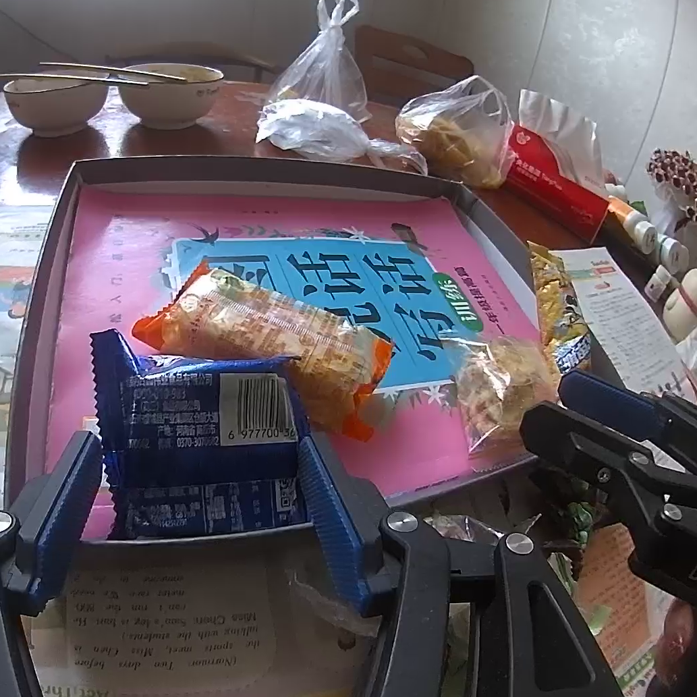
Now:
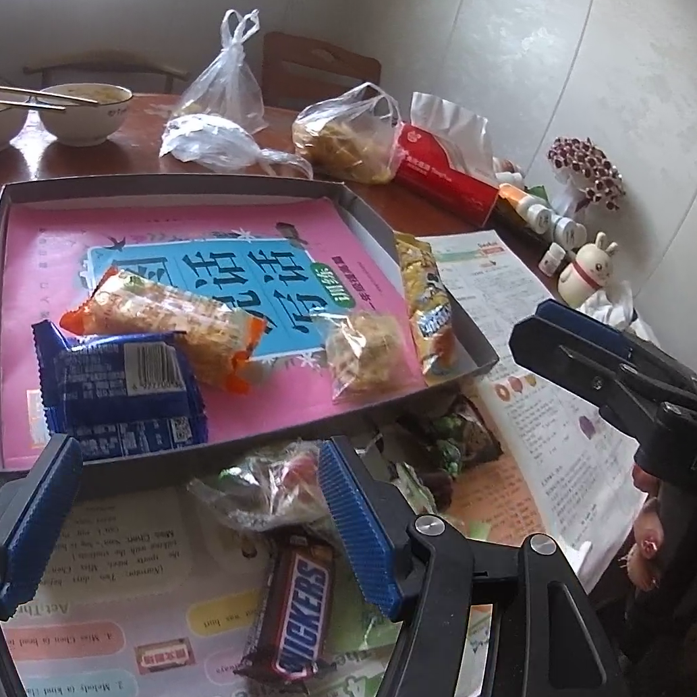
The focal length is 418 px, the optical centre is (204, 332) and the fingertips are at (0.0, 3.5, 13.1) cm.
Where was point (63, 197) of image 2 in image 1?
[143, 179]
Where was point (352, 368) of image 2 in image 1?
[492, 412]
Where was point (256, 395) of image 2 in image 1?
[377, 442]
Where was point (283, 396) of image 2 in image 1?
[407, 443]
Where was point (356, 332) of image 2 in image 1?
[498, 366]
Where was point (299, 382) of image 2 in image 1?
[426, 425]
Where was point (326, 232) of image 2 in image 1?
[446, 237]
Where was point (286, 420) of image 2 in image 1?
[410, 476]
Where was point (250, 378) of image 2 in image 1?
[371, 418]
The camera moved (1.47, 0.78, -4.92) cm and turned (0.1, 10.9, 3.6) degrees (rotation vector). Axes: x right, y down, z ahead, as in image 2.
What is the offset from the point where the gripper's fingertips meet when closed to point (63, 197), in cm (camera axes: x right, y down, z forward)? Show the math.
In image 1: (143, 179)
Lens distortion: too large to triangulate
Depth ≈ 29.4 cm
Right of the camera ≈ -10.8 cm
Down from the camera ≈ -10.3 cm
From the fingertips = (right, down, depth) - fingertips = (-10.8, -10.3, 29.4) - (0.0, 3.5, 13.1) = (-10.8, -13.8, 16.3) cm
Between the fingers? no
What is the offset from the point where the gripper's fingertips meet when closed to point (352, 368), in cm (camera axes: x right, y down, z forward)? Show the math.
In image 1: (492, 412)
Lens distortion: too large to triangulate
Depth ≈ 21.0 cm
Right of the camera ≈ 7.8 cm
Down from the camera ≈ 1.9 cm
From the fingertips = (right, down, depth) - fingertips = (7.8, 1.9, 21.0) - (0.0, 3.5, 13.1) = (7.8, -1.6, 7.9) cm
Between the fingers? no
